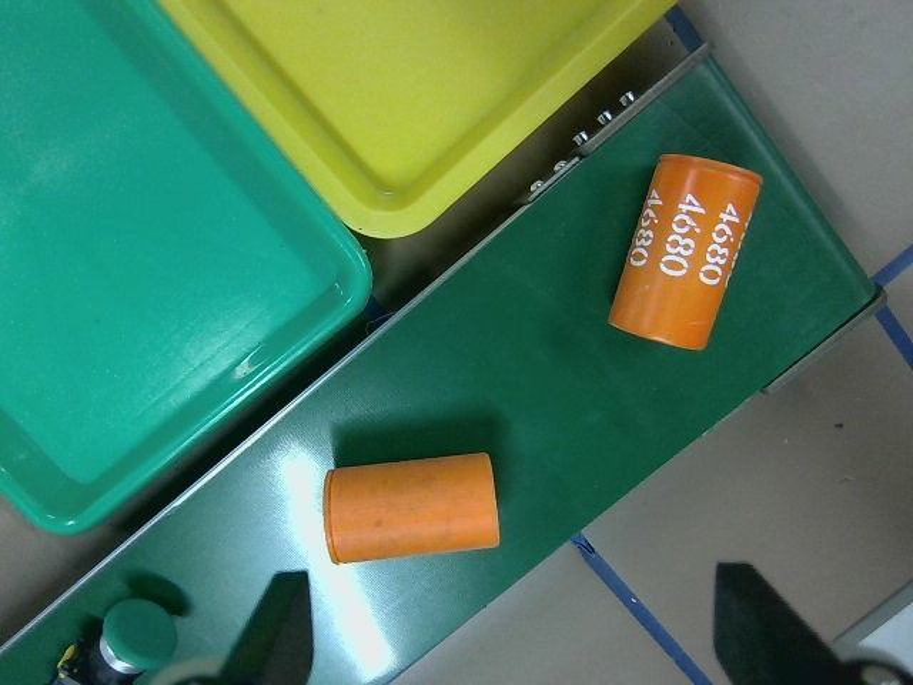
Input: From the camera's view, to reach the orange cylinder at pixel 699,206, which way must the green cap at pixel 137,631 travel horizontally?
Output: right
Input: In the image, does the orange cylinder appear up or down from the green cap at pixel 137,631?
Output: up
